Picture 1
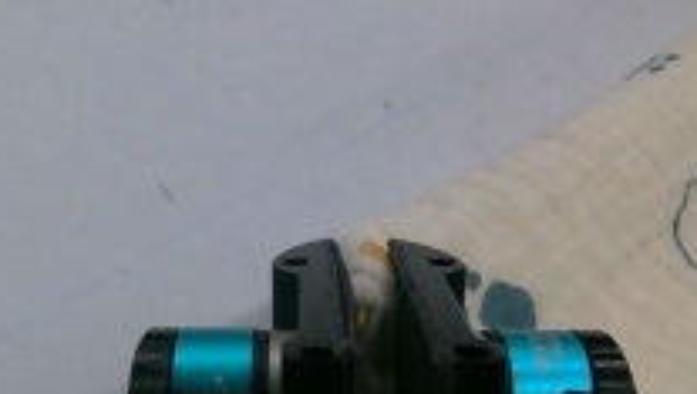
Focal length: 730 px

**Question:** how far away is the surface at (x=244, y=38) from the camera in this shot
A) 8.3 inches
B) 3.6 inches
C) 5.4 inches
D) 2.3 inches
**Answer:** A

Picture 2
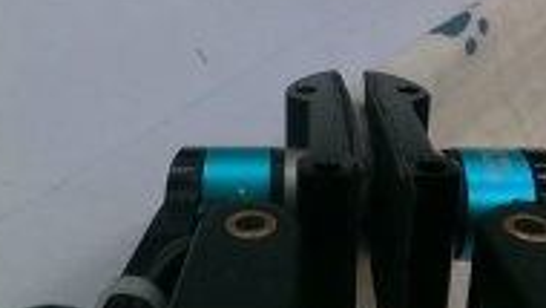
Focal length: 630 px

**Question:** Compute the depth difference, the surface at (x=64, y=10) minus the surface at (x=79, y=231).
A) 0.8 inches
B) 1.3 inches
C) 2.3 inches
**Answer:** B

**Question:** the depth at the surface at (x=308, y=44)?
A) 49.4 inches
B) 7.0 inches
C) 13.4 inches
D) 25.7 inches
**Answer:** B

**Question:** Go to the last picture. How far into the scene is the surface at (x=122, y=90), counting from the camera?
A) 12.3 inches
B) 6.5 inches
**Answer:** B

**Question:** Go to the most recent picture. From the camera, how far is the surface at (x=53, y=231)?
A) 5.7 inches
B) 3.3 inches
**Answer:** A

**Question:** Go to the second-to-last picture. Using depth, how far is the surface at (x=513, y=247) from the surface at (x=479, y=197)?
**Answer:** 0.5 inches

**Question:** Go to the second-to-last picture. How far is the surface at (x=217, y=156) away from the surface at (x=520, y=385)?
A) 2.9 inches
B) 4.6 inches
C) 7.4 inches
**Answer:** B

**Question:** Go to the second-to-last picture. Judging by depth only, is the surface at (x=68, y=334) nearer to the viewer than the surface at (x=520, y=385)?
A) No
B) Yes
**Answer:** A

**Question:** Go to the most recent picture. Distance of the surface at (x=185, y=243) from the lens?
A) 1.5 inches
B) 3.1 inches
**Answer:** B

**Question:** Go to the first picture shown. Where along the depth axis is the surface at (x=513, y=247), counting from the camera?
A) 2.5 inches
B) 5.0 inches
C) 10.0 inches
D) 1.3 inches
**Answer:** B

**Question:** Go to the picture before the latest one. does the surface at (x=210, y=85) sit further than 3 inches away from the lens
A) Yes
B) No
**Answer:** A

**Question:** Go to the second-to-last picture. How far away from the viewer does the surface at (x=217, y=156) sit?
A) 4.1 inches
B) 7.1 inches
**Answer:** B

